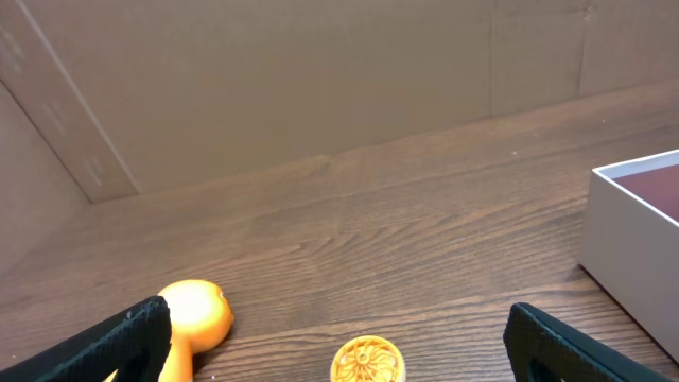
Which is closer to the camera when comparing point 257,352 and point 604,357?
point 604,357

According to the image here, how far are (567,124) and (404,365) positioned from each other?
44.9 cm

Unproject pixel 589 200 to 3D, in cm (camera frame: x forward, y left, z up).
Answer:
(26.6, -19.3, -0.6)

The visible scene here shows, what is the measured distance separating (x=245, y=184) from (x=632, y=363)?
1.845 ft

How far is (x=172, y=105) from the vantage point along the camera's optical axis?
1.858ft

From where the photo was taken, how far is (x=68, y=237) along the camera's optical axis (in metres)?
0.563

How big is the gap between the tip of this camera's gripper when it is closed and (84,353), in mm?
57

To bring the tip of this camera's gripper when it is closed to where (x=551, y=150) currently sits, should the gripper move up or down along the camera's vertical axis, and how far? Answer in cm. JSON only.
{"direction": "up", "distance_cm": 9.0}

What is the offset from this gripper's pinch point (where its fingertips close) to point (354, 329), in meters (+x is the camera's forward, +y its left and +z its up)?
(0.194, -0.012, -0.082)

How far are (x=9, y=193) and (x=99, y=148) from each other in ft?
0.465

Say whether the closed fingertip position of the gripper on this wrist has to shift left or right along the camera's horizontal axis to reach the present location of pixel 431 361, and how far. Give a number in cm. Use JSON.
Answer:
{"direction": "right", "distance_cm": 6.7}

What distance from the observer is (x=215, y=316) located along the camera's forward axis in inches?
11.30

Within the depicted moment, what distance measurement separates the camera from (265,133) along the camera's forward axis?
59.4cm

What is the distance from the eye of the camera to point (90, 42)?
51.4 cm

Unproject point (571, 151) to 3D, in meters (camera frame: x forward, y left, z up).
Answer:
(0.445, -0.300, 0.054)

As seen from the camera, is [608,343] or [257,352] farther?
[257,352]

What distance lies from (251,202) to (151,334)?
444 mm

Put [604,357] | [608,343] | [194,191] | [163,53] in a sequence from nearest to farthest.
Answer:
[604,357], [608,343], [163,53], [194,191]

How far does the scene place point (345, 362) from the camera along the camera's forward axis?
239 mm

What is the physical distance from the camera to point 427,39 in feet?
1.719

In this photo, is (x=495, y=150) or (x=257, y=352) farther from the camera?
(x=495, y=150)

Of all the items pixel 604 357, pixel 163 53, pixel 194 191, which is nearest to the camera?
pixel 604 357

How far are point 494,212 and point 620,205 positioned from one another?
147 mm

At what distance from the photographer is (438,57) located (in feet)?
1.766

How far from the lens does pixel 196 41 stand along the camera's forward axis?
516 mm

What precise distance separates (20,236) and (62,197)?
9.6cm

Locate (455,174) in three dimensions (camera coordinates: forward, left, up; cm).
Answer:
(46.1, -15.3, 2.4)
